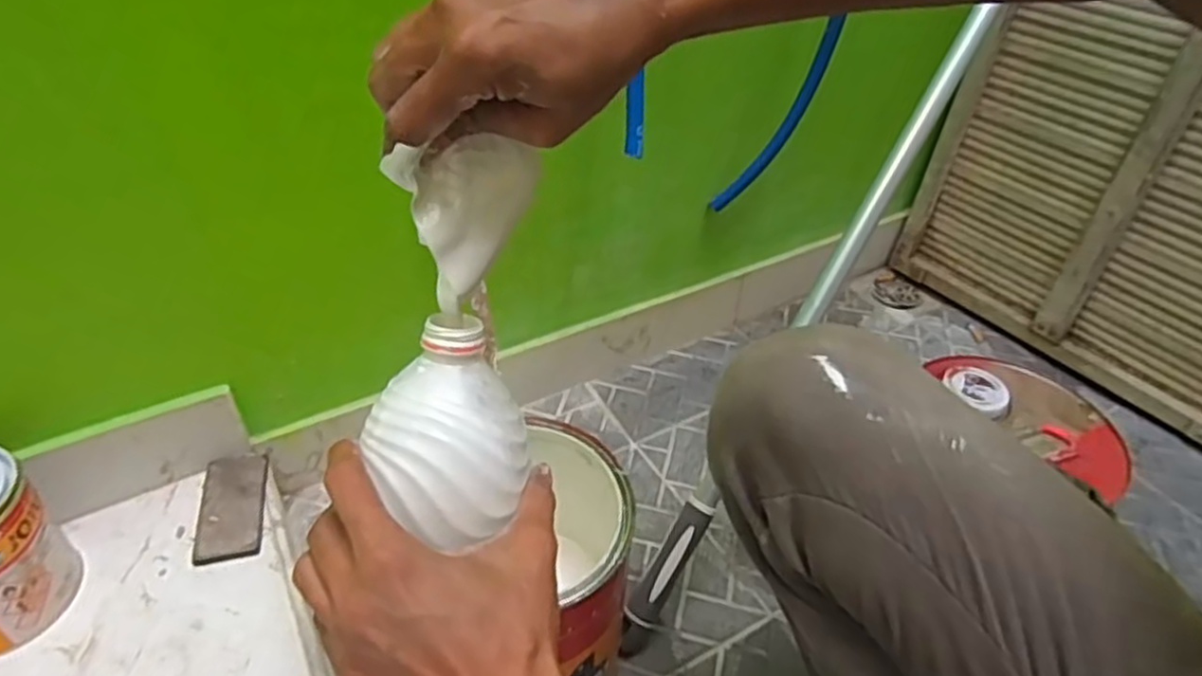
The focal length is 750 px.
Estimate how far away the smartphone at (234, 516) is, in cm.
71.6
